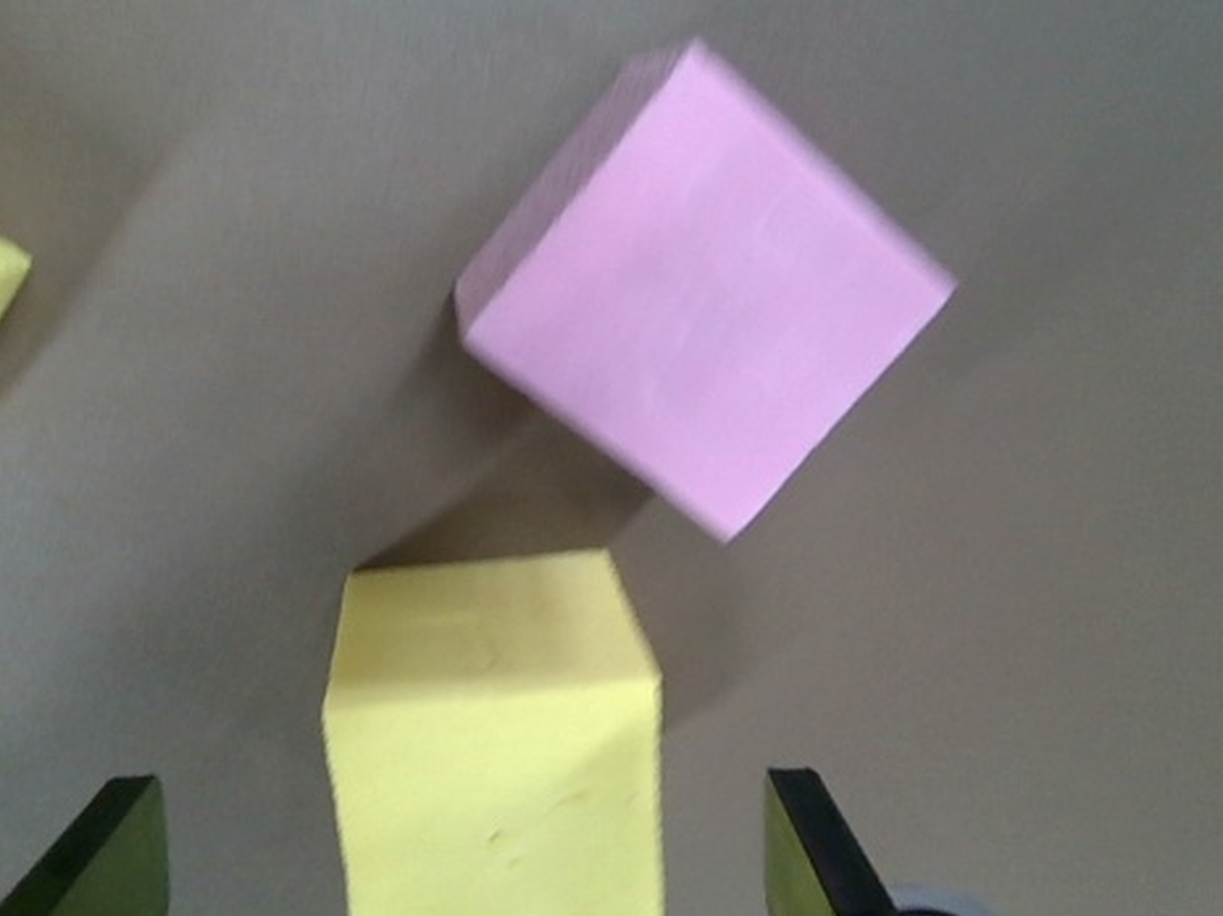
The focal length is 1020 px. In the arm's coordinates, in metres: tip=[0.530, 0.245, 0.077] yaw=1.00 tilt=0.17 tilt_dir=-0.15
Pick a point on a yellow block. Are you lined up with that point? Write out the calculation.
Yellow block: pixel (493, 759)
Where the gripper would land: (463, 720)
Gap right in the picture ≈ 0.005 m
Gap up in the picture ≈ -0.008 m
Picture right, in the arm's axes = (cos(yaw), sin(yaw)) = (cos(1.00), sin(1.00)) = (0.540, 0.841)
Picture up, in the arm's axes = (-sin(yaw), cos(yaw)) = (-0.841, 0.540)
Move = gap right × picture right + gap up × picture up = 0.005 × (0.540, 0.841) + (-0.008) × (-0.841, 0.540) = (0.009, 0.000) m
Goal = tip + move = (0.530, 0.245) + (0.009, 0.000) = (0.539, 0.245) m
Distance to move = √(0.009² + 0.000²) = 0.009 m
Lined up (within 0.02 m)? 0.009 < 0.02, so yes
